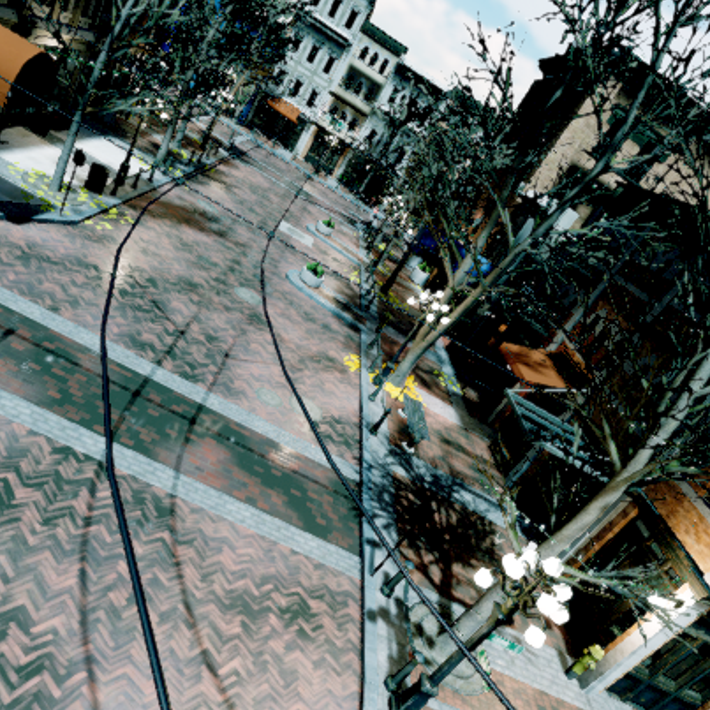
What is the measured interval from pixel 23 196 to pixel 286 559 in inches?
518

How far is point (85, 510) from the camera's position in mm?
8488

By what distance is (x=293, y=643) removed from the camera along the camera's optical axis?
28.0 ft

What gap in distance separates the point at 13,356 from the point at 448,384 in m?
16.0

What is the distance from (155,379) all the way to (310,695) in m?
7.38

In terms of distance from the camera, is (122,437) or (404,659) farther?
(122,437)

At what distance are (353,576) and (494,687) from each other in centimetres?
823

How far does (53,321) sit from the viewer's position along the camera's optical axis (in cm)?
1215

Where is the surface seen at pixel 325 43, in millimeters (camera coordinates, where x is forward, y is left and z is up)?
(50190, 2689, 26364)

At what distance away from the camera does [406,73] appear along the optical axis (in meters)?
50.6

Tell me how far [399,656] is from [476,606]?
1626 mm

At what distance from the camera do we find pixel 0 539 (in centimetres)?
734

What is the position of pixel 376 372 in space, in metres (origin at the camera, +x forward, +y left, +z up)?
(19.59, -0.70, -0.68)

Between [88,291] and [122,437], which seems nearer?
[122,437]

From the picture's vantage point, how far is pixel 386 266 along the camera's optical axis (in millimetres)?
34867

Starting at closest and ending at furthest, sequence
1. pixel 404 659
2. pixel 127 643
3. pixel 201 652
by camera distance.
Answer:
pixel 127 643 < pixel 201 652 < pixel 404 659

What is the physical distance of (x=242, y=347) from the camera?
52.5ft

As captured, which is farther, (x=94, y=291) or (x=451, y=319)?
(x=451, y=319)

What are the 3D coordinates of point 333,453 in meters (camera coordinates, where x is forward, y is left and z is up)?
(13.94, 0.55, -2.51)

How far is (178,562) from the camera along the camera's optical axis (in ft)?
28.3

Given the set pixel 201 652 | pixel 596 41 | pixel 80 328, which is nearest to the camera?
pixel 201 652

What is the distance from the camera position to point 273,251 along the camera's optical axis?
25.5 metres

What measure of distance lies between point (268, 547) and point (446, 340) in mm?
19739
